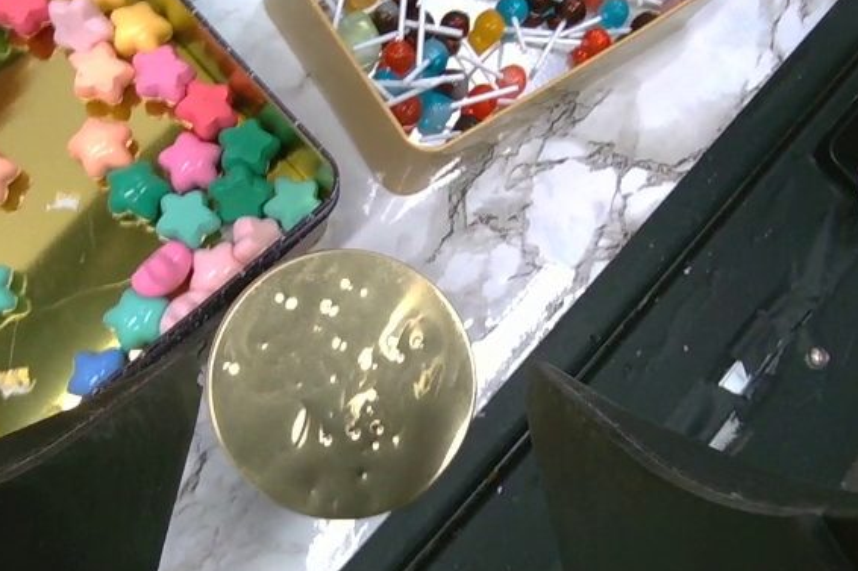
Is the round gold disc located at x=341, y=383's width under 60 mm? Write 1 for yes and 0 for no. 0
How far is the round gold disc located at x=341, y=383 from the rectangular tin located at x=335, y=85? About 129 mm apart.
